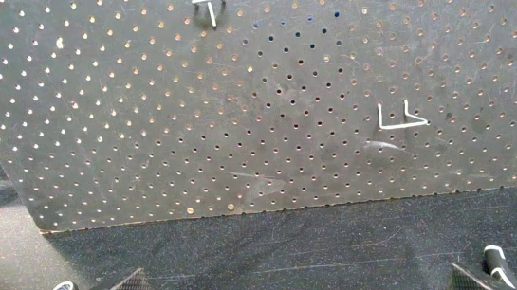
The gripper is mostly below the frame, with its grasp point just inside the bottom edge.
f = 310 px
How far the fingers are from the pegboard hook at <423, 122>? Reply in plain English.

Distance from the fingertips to the pegboard hook at <423, 122>: 0.283 m.

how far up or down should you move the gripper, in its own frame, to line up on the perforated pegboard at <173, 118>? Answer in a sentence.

The up/down offset of the perforated pegboard at <173, 118> from the tool axis, in the gripper frame, is 0.024 m down.

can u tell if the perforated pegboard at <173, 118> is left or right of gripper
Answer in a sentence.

With respect to the fingers, the perforated pegboard at <173, 118> is located on the left.

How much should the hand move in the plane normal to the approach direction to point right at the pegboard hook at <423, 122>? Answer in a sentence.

The alignment correction needed for the pegboard hook at <423, 122> in the gripper's own frame is 0.126 m right and 0.025 m down.

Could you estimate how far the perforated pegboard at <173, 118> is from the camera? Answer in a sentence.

In camera coordinates, the perforated pegboard at <173, 118> has a depth of 0.333 m.

